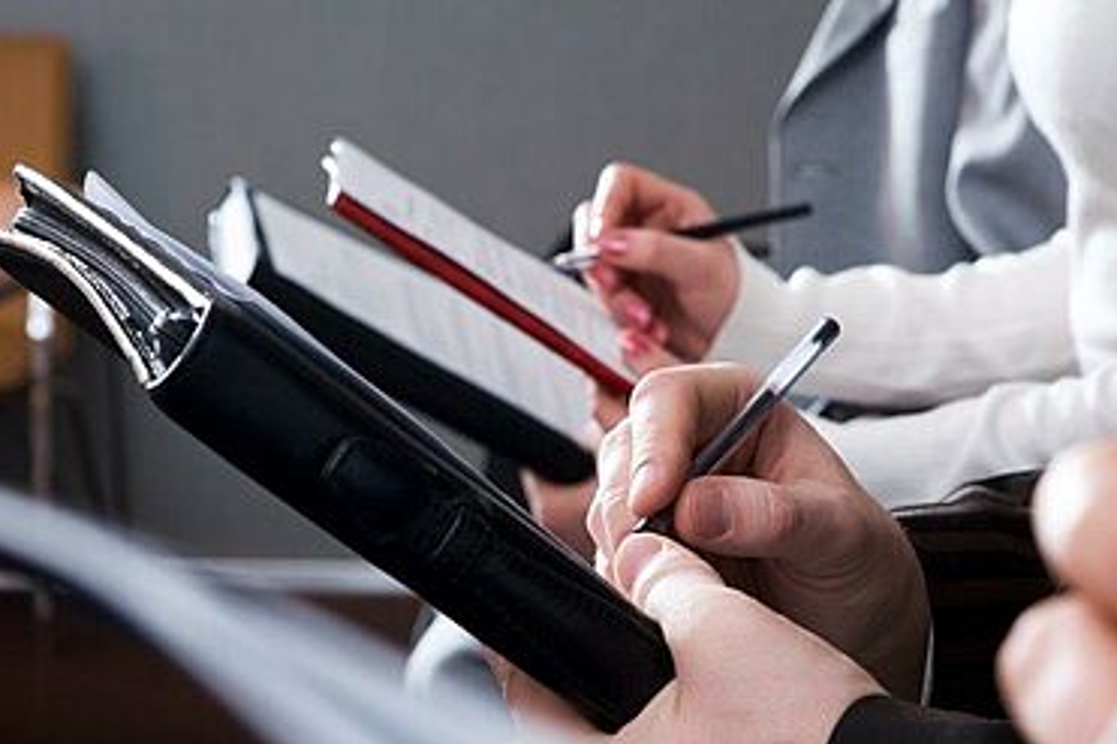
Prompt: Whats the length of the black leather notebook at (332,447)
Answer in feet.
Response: 0.7 feet

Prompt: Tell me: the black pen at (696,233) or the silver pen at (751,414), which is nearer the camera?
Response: The silver pen

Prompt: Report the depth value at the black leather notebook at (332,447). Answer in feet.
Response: 3.9 feet

